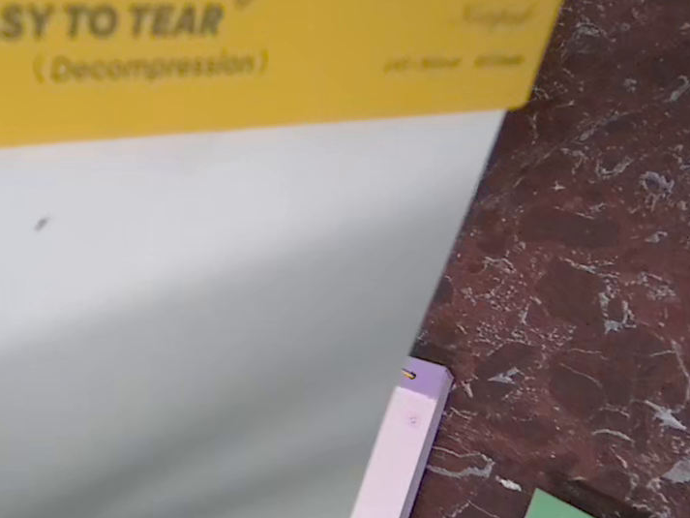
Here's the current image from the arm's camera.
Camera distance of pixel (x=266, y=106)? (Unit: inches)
In camera coordinates, pixel (x=266, y=106) has a depth of 2.8 in.
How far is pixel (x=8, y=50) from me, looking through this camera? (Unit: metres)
The range from the camera to pixel (x=8, y=50) is 0.053 m.
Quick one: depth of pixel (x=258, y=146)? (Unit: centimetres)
The depth of pixel (x=258, y=146) is 7.4 cm.
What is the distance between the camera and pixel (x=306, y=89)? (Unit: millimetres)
The distance from the camera to pixel (x=306, y=89) is 73 mm.
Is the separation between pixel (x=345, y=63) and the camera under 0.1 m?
Yes.
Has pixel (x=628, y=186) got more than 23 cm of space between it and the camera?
Yes.
